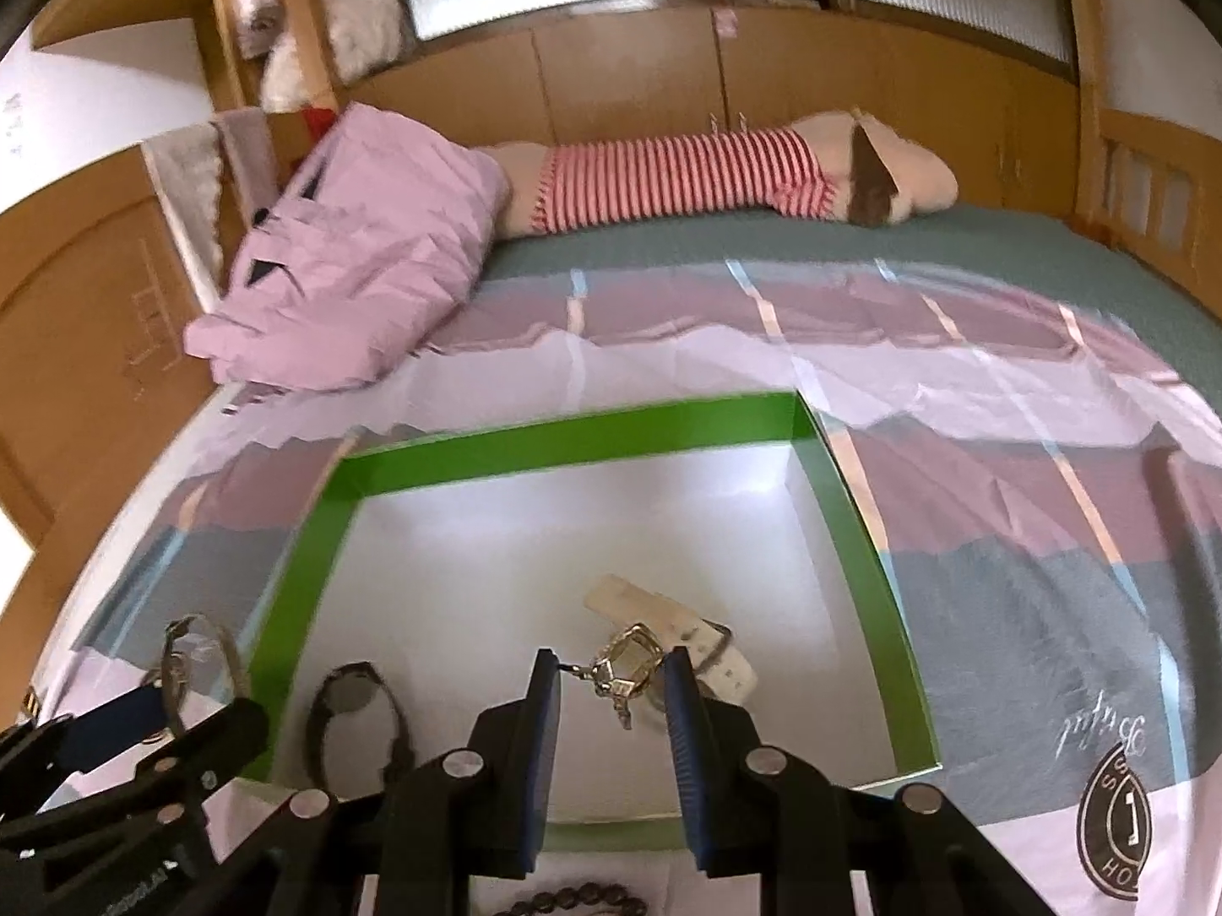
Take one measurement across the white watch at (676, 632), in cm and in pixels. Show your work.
True span ~ 8.0 cm
Edges: (599, 578), (755, 688)
Span in the image = sqrt((755 - 599)**2 + (688 - 578)**2) = 191 px
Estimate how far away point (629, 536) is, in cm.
31.0
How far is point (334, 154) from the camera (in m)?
0.552
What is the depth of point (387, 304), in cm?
53.1
